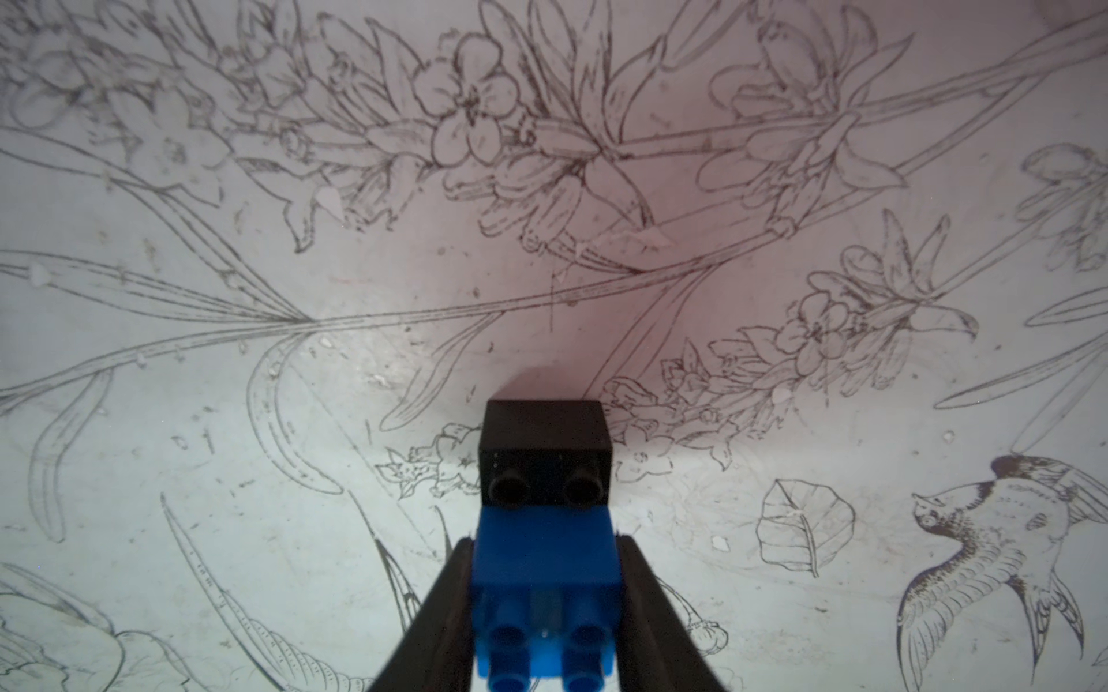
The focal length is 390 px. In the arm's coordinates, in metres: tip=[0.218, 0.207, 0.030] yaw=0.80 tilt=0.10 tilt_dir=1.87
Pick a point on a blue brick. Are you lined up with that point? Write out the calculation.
Blue brick: pixel (543, 576)
Going straight down, the gripper lands at: (547, 560)
Error right in the picture ≈ -0.001 m
Error up in the picture ≈ 0.011 m (as if seen from straight overhead; perspective puts the point's pixel below the landing spot)
Picture right, in the arm's axes = (cos(yaw), sin(yaw)) = (cos(0.80), sin(0.80)) = (0.697, 0.717)
Picture up, in the arm's axes = (-sin(yaw), cos(yaw)) = (-0.717, 0.697)
Move = error right × picture right + error up × picture up = -0.001 × (0.697, 0.717) + 0.011 × (-0.717, 0.697) = (-0.009, 0.007) m
Goal = tip + move = (0.218, 0.207) + (-0.009, 0.007) = (0.209, 0.214) m
Length of the move = √((-0.009)² + 0.007²) = 0.011 m
Lined up (within 0.02 m)? 0.011 < 0.02, so yes
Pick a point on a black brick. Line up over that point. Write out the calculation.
Black brick: pixel (546, 446)
Going straight down, the gripper lands at: (547, 560)
Error right in the picture ≈ 0.000 m
Error up in the picture ≈ 0.026 m
Picture right, in the arm's axes = (cos(yaw), sin(yaw)) = (cos(0.80), sin(0.80)) = (0.697, 0.717)
Picture up, in the arm's axes = (-sin(yaw), cos(yaw)) = (-0.717, 0.697)
Move = error right × picture right + error up × picture up = 0.000 × (0.697, 0.717) + 0.026 × (-0.717, 0.697) = (-0.019, 0.018) m
Goal = tip + move = (0.218, 0.207) + (-0.019, 0.018) = (0.199, 0.225) m
Length of the move = √((-0.019)² + 0.018²) = 0.026 m
Lined up before moving (within 0.02 m)? 0.026 ≥ 0.02, so no
